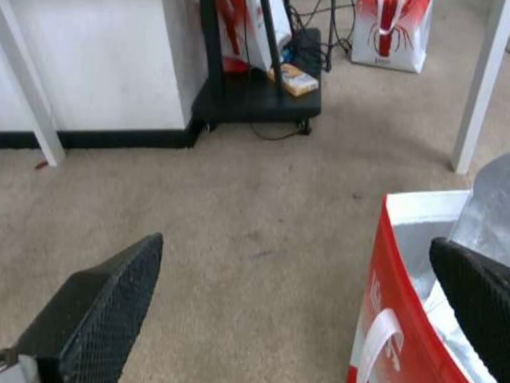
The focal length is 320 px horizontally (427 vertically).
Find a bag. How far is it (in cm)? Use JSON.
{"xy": [392, 26], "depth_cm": 124.2}
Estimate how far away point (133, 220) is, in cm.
82.7
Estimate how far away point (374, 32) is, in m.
1.292
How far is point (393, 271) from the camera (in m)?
0.282
